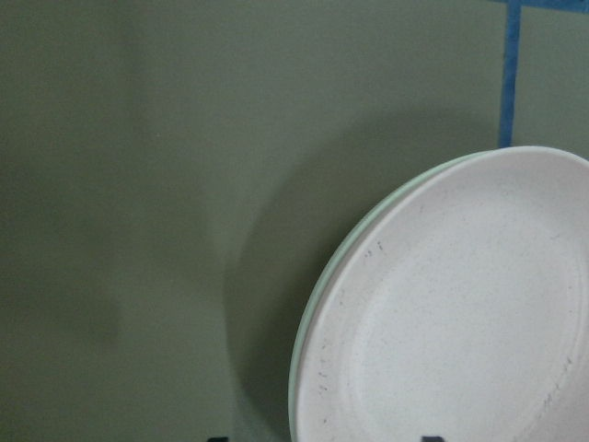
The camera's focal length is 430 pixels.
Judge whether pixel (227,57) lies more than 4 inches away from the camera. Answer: Yes
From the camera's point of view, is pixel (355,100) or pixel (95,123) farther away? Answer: Pixel (355,100)
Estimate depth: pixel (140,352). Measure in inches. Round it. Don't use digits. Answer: Eight inches
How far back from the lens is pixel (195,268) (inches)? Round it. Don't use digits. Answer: Eight inches
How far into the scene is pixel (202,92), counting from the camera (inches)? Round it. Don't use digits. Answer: Eight inches
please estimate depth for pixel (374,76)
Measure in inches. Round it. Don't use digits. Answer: Nine inches
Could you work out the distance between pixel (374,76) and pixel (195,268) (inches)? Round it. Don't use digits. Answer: Five inches
